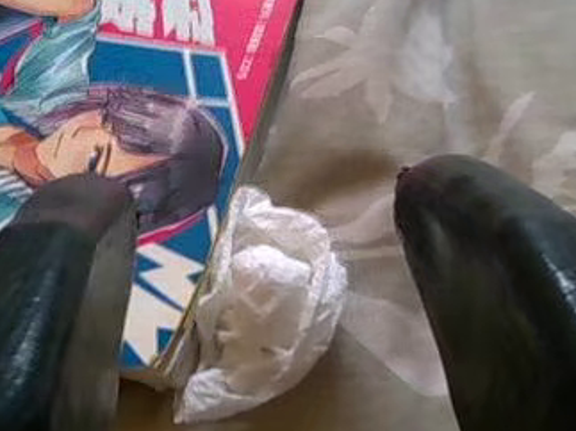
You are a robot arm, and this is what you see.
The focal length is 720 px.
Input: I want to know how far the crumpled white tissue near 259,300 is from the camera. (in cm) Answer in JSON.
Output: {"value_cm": 16.1}
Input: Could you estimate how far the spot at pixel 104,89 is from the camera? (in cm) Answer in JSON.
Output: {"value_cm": 19.7}
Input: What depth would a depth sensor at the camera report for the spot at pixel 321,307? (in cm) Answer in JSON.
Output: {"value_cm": 16.3}
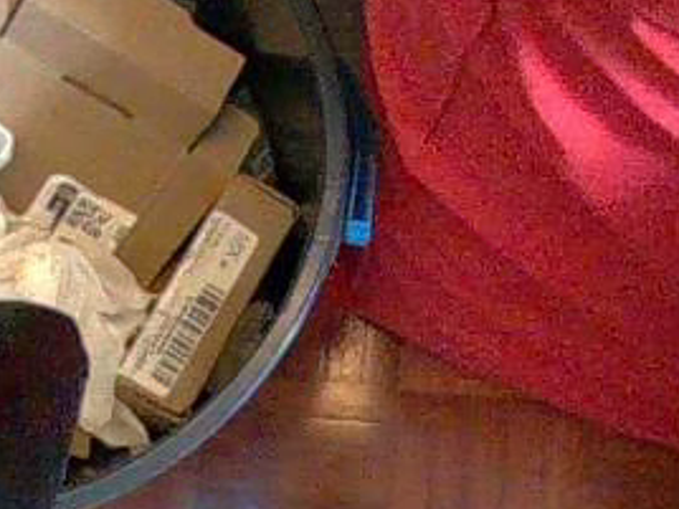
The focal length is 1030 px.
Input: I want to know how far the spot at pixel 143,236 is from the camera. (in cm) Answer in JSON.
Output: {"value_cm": 53.6}
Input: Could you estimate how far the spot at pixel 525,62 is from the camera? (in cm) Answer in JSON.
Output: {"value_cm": 27.5}
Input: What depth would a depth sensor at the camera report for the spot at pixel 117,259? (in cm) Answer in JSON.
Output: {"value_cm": 53.5}
